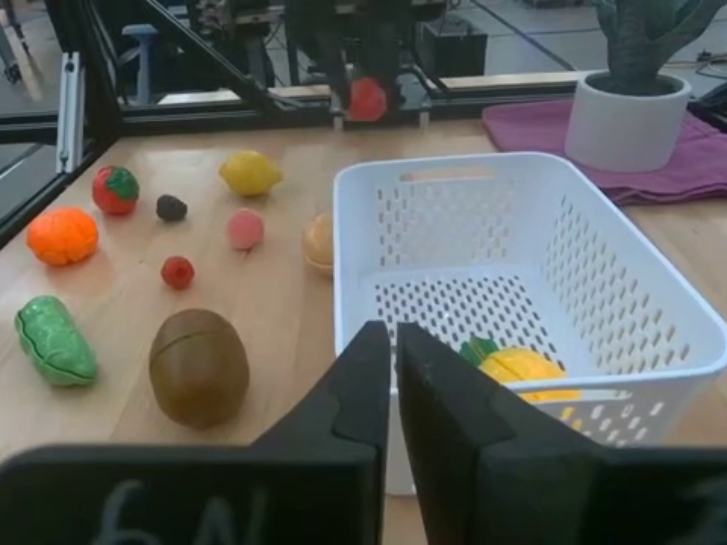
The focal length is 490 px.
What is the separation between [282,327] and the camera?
1.096 ft

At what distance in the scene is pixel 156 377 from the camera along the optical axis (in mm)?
257

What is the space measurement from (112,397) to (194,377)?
7.7 centimetres

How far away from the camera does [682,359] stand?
219 millimetres

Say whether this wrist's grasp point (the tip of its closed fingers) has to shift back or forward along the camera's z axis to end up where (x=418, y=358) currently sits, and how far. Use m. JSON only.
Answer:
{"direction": "back", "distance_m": 0.024}

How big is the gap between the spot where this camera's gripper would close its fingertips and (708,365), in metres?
0.14

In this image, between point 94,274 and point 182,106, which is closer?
point 94,274

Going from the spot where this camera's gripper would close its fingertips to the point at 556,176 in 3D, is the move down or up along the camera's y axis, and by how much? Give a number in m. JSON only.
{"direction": "up", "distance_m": 0.081}

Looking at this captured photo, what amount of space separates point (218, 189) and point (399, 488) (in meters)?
0.38

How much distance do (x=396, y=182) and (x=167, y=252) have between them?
0.697 ft

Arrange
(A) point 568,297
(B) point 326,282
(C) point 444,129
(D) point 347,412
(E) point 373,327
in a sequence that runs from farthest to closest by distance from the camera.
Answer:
(C) point 444,129
(B) point 326,282
(A) point 568,297
(E) point 373,327
(D) point 347,412

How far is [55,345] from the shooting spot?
0.29m

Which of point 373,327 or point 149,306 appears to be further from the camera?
point 149,306

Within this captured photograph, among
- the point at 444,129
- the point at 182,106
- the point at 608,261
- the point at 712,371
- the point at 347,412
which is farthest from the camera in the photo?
the point at 182,106

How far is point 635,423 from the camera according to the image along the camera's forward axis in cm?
19.9

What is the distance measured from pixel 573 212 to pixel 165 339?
0.25 meters

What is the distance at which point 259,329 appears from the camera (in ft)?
1.10

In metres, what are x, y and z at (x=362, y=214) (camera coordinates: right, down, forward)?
(-0.001, -0.040, 0.341)

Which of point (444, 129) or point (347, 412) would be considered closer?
point (347, 412)

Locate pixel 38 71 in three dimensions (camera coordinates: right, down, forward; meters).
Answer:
(-2.393, -1.478, 3.509)

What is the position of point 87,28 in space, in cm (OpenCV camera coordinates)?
(-33.3, -29.4, 57.5)

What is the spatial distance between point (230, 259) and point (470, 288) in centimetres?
19.3

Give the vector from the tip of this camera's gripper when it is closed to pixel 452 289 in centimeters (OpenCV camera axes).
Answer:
(5.5, -0.6, 24.4)

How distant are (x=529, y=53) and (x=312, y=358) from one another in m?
4.04

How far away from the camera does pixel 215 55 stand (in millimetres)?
595

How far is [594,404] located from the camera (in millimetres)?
186

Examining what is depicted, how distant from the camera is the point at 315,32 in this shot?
1.224ft
